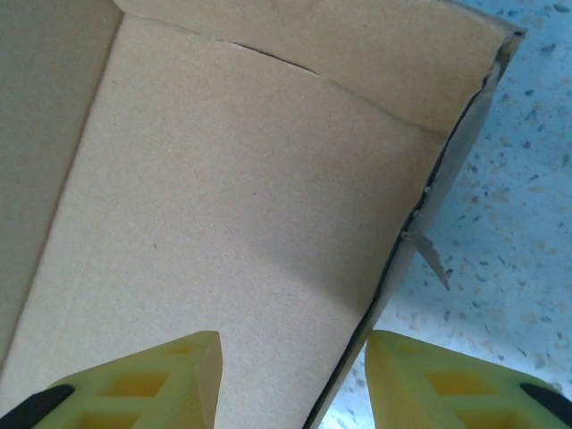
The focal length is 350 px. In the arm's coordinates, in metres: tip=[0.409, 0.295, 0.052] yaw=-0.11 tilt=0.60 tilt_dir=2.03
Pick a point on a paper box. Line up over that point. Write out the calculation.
Paper box: pixel (271, 147)
Going straight down, the gripper lands at: (326, 316)
Offset right in the picture ≈ -0.019 m
Offset up in the picture ≈ 0.062 m
Picture right, in the arm's axes = (cos(yaw), sin(yaw)) = (cos(-0.11), sin(-0.11)) = (0.994, -0.110)
Picture up, in the arm's axes = (-sin(yaw), cos(yaw)) = (0.110, 0.994)
Move = offset right * picture right + offset up * picture up = -0.019 * (0.994, -0.110) + 0.062 * (0.110, 0.994) = (-0.012, 0.064) m
New position = tip + move = (0.409, 0.295) + (-0.012, 0.064) = (0.397, 0.359) m
Length of the move = sqrt((-0.012)^2 + 0.064^2) = 0.065 m
Lined up to begin with (within 0.02 m)? 0.065 >= 0.02, so no
